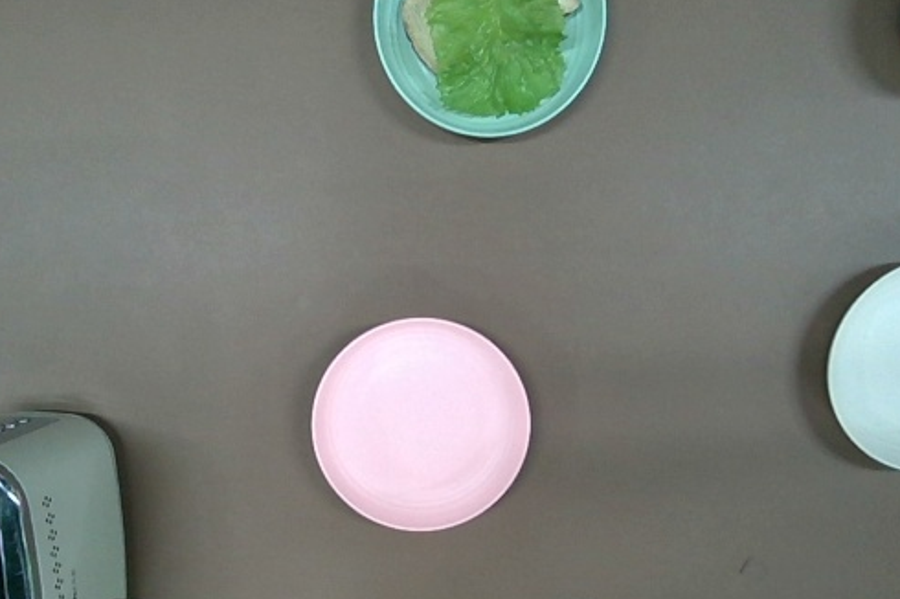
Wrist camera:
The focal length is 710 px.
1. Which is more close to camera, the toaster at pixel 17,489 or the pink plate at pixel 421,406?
the toaster
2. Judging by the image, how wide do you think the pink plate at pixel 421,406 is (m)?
~0.200 m
